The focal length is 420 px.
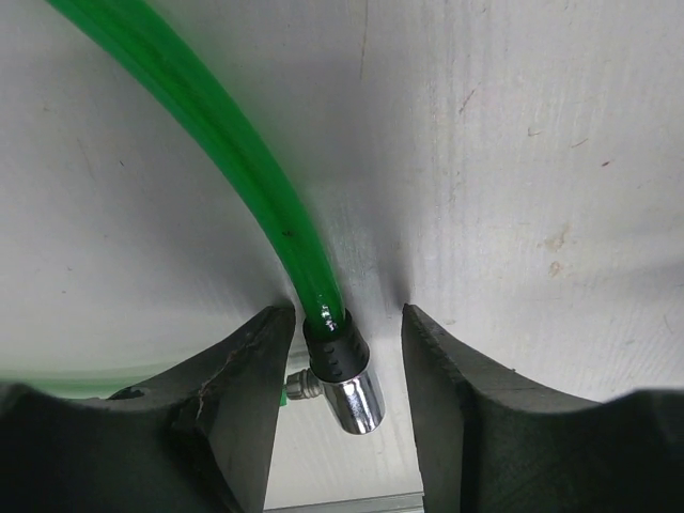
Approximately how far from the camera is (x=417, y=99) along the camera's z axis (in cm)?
10.1

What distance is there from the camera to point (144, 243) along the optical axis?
0.12m

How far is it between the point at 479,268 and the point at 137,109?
0.362 feet

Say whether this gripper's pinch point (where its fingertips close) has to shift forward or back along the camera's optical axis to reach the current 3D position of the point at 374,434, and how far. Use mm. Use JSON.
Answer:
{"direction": "forward", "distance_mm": 66}

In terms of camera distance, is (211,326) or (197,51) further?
(211,326)

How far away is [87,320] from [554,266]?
0.16 m

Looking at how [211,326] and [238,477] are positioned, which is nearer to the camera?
[238,477]

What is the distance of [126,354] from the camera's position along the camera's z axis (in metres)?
0.16

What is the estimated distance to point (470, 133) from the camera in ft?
0.35

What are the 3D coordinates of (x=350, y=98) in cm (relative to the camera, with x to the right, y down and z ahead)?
(0.2, -3.9, 10.0)

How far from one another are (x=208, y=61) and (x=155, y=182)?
3.7 centimetres

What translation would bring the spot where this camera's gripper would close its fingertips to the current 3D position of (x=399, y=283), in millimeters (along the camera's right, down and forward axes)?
(19, -10, -6)

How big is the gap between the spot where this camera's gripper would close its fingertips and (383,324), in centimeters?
1.8

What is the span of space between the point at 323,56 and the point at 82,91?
5.6 cm

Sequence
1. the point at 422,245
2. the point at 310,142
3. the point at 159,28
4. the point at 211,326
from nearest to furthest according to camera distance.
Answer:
1. the point at 159,28
2. the point at 310,142
3. the point at 422,245
4. the point at 211,326

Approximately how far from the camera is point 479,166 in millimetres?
114

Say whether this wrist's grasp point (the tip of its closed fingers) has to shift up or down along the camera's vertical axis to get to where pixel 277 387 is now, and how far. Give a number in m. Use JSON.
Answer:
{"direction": "down", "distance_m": 0.021}

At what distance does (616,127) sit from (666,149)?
1.8cm

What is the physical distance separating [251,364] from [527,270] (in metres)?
0.10

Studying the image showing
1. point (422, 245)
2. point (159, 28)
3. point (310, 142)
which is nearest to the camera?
point (159, 28)

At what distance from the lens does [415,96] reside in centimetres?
10.1

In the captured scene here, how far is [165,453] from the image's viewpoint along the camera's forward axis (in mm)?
54

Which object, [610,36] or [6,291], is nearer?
[610,36]

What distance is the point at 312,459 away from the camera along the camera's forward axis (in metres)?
0.23

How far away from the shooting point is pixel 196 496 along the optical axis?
0.07 metres

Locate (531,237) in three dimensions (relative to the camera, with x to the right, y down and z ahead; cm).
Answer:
(6.0, -0.7, 13.3)

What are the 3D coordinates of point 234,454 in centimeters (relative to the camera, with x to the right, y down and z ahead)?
(-2.1, 3.9, 8.3)
